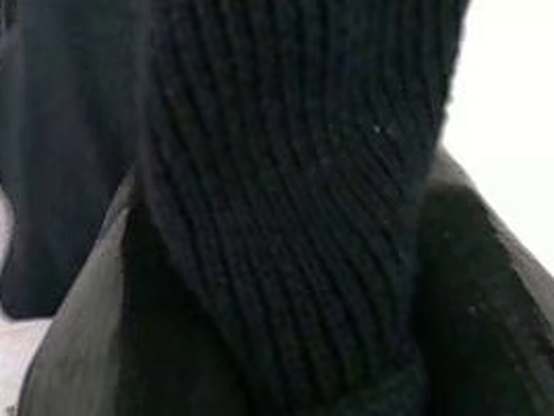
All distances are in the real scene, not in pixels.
How far apart, point to point, are pixel (187, 228) and pixel (224, 379)? Tell me briefly. Just about 0.4 inches.
How far does the camera sit from pixel (346, 321)? Answer in a sentence. Its depth is about 2.3 inches.
If I drew a straight line from pixel (346, 321) to pixel (147, 203), how long would it be? Answer in a sentence. That's roughly 0.7 inches.
Based on this photo, what's the distance between pixel (391, 288) and pixel (377, 96)? Tell me briefly. About 0.5 inches apart.
Estimate depth: pixel (391, 288). Tell me briefly. Estimated at 2.4 inches.
Tell me the distance from the viewpoint to pixel (377, 96). Answer in a sentence. That's 2.3 inches.
Looking at this photo, what's the depth of pixel (187, 228)? Tell me briefly. Somewhere near 2.4 inches.
